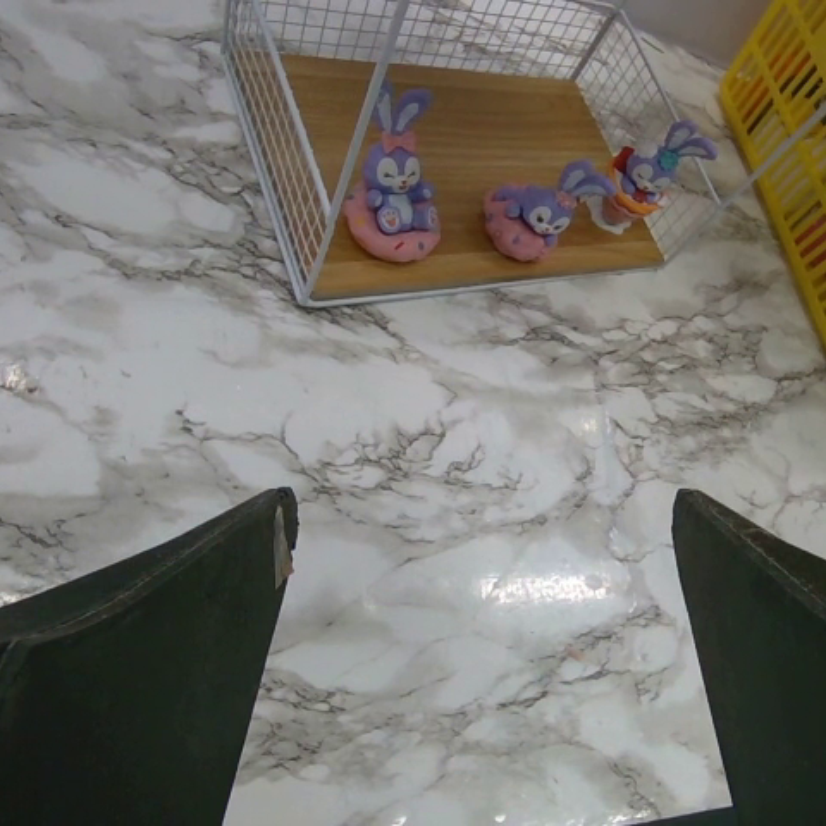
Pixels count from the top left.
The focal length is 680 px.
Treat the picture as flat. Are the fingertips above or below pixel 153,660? above
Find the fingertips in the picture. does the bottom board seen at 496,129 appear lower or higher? higher
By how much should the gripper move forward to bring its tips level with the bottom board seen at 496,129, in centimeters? approximately 42cm
